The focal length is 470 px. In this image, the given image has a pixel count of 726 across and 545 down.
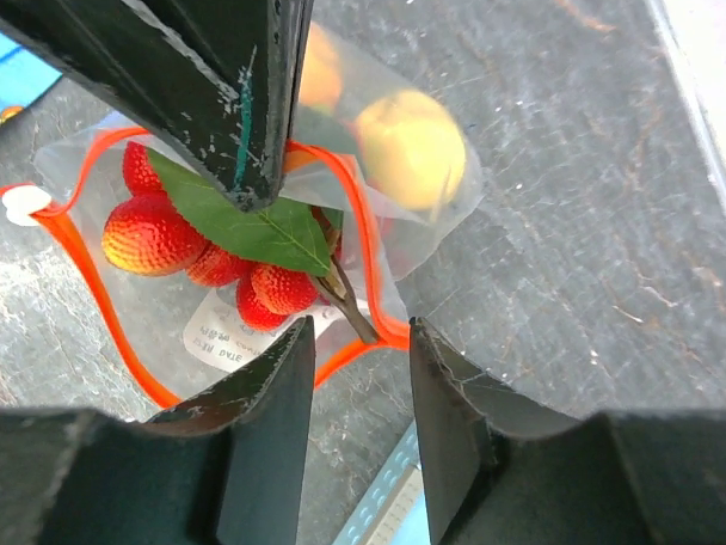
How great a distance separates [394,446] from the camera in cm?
35.5

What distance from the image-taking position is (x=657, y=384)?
421 millimetres

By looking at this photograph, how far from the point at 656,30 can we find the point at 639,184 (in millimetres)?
173

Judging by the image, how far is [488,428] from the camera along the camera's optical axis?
63mm

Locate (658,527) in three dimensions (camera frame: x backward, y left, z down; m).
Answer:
(-0.030, -0.019, 0.017)

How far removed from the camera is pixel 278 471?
0.275 ft

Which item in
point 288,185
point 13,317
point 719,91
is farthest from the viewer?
point 719,91

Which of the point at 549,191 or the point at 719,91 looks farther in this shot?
the point at 719,91

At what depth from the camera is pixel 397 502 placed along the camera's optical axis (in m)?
0.266

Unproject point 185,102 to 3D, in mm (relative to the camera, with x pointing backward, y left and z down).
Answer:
(-103, 39, -38)

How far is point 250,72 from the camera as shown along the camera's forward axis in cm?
9.6

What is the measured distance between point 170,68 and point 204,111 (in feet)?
0.037

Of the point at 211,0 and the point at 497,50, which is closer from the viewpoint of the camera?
the point at 211,0

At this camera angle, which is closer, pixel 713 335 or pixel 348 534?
pixel 348 534

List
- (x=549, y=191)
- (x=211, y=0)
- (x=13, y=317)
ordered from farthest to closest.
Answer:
(x=549, y=191)
(x=13, y=317)
(x=211, y=0)

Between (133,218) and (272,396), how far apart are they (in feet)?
0.447

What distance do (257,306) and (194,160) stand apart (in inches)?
6.00

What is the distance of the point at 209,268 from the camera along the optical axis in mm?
218

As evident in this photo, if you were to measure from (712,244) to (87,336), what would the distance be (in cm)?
55.8

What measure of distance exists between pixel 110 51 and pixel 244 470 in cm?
8.6

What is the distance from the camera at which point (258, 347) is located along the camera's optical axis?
0.327m

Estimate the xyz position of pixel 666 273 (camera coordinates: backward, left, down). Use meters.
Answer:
(-0.439, -0.291, 0.001)

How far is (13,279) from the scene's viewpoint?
0.306m
